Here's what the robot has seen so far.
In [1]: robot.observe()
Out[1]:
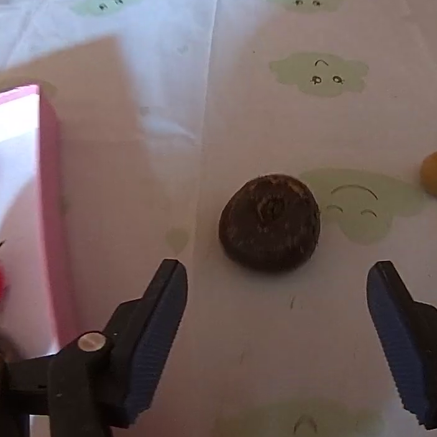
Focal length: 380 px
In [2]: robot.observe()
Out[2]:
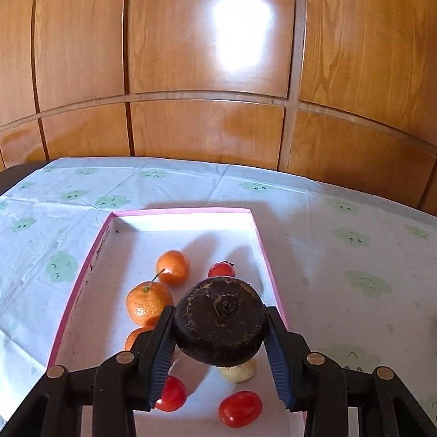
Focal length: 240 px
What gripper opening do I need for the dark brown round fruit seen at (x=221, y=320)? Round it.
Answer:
roughly 4 centimeters
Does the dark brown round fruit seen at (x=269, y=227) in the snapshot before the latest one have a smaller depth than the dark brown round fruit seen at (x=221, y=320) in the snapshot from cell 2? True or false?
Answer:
false
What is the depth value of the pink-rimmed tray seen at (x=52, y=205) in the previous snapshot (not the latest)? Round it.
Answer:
roughly 16 centimeters
